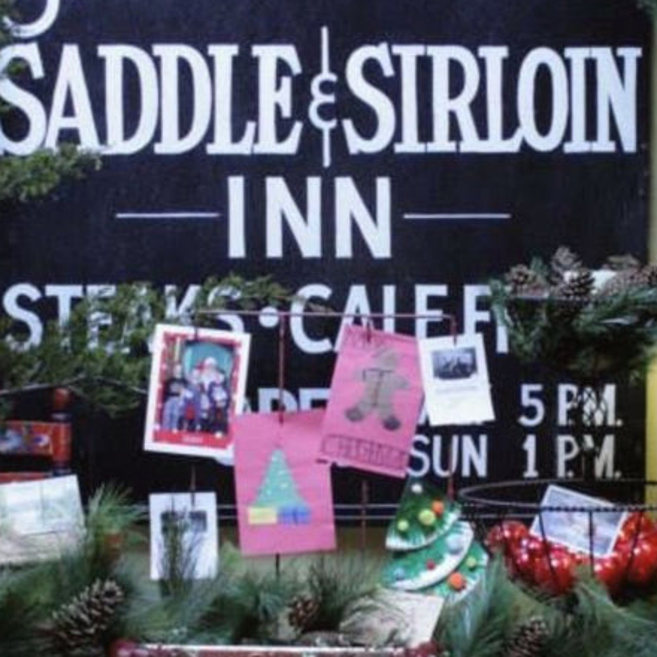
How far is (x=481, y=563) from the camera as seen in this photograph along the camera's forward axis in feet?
7.87

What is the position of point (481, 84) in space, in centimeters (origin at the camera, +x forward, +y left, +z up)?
(265, -23, 37)

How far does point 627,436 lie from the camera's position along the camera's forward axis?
2.64 m

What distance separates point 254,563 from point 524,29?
35.8 inches

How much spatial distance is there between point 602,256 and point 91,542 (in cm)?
90

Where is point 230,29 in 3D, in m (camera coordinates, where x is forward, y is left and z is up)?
(2.64, 0.15, 0.45)

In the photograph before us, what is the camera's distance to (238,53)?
264cm

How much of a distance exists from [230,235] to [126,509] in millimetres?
485

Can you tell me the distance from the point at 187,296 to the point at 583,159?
2.08ft

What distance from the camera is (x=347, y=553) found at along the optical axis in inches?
104

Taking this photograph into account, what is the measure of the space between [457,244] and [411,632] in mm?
654

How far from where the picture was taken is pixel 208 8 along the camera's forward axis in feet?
8.65

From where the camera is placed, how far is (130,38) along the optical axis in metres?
2.63

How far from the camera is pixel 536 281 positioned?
236cm

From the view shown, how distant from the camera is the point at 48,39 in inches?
104

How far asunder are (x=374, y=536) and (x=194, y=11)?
84 cm

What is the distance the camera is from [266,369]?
2641 millimetres

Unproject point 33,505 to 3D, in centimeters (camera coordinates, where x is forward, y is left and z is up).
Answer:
(244, 42, -25)
